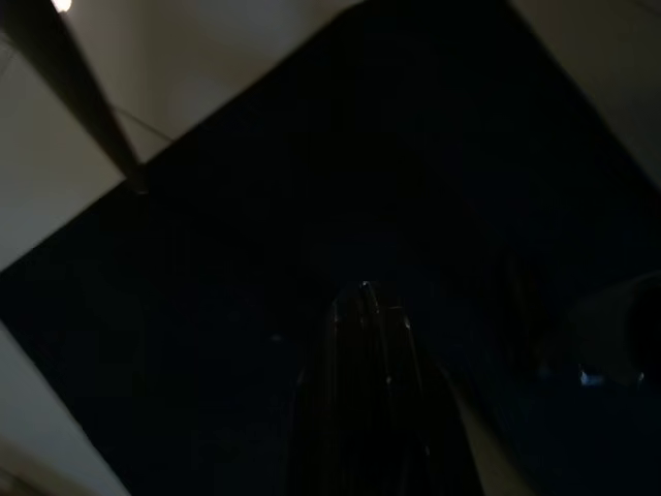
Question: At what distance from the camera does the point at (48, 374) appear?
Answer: It's 62.2 centimeters away.

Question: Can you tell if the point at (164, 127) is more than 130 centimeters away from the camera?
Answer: No

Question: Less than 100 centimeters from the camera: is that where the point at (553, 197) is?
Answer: Yes

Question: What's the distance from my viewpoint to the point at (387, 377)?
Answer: The camera is 7.4 centimeters from the point at (387, 377).

